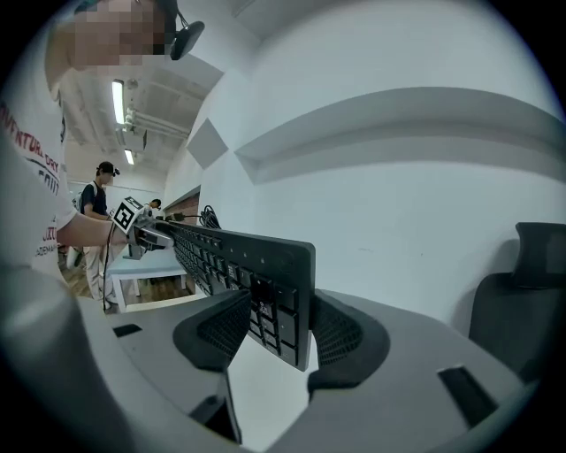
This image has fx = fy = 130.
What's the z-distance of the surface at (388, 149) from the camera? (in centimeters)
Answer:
~35.3 centimeters.
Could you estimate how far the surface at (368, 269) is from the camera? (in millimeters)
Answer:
~378 millimeters.
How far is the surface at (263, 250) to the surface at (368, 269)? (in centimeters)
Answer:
~42.5 centimeters.
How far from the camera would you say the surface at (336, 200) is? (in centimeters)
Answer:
~46.6 centimeters.
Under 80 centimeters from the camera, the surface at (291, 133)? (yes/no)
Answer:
Yes.
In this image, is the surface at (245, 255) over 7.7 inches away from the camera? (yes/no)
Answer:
No.
